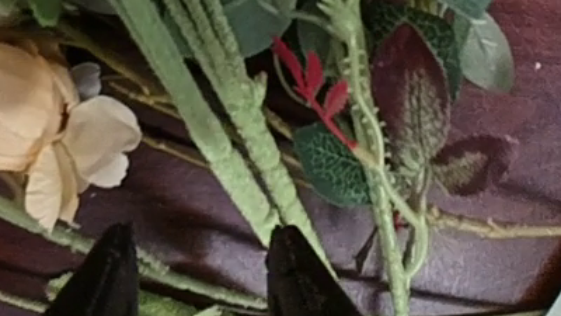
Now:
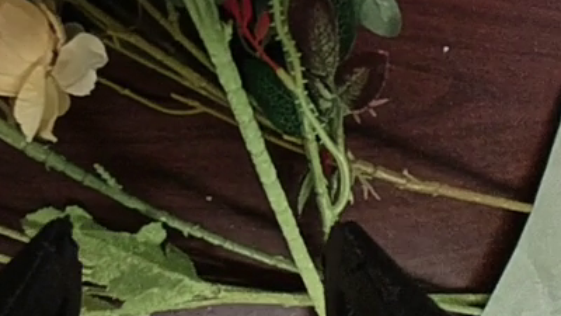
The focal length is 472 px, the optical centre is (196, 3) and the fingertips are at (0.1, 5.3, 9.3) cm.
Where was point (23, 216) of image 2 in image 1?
[46, 282]
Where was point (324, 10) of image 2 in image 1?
[431, 78]
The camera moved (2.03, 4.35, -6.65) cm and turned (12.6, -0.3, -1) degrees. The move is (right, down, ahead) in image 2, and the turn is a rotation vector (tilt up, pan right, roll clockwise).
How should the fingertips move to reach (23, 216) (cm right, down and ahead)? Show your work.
In image 1: (46, 282)
Lens distortion: too large to triangulate
Depth by eye ~ 20.4 cm
Right of the camera ~ -8.5 cm
Down from the camera ~ 10.4 cm
From the fingertips = (right, down, depth) - fingertips = (-8.5, 10.4, 20.4) - (0.1, 5.3, 9.3) = (-8.6, 5.1, 11.1) cm
Is that point where the fingertips would close? no
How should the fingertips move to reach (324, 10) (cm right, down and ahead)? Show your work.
In image 1: (431, 78)
Lens distortion: large, but it mostly cancels out here
Without the rotation = (431, 78) rotated by (-12.6, 0.3, 1) degrees = (447, 195)
Disparity in y = 195 - 10 = 185 px
Pixels from centre = 195 - 3 = 192 px
Depth = (focal length * move down - pixels from centre * move ahead) / disparity = (472 * 4.35 - 192 * (-6.65)) / 185 = (2053.2 - (-1276.8)) / 185 = 3330 / 185 = 18.0 cm
Right of the camera = (x - centre x) * depth / focal length = (324 - 196) * 18.0 / 472 = 4.9 cm
Down from the camera = (y - centre y) * depth / focal length = (10 - 3) * 18.0 / 472 = 0.3 cm
From the fingertips = (right, down, depth) - fingertips = (4.9, 0.3, 18.0) - (0.1, 5.3, 9.3) = (4.8, -5.0, 8.7) cm
Is that point where the fingertips would close? no
